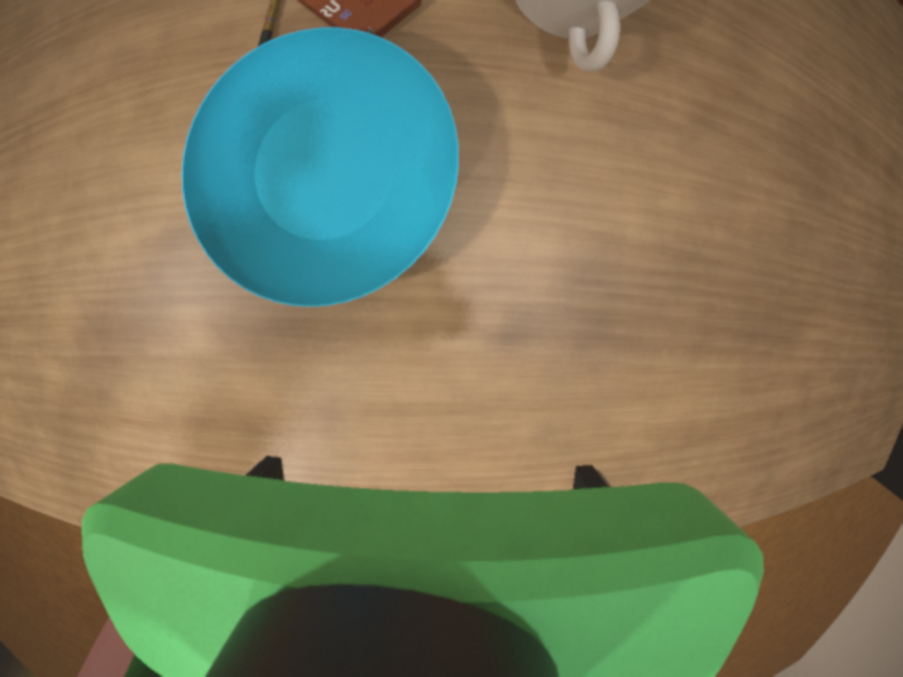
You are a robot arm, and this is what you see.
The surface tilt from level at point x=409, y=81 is 48°.
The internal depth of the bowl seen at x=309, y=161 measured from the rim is 30mm.
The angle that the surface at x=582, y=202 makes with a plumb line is 90°.
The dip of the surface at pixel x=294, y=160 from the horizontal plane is 0°.
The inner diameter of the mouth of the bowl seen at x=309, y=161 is 143mm.
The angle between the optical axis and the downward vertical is 18°.
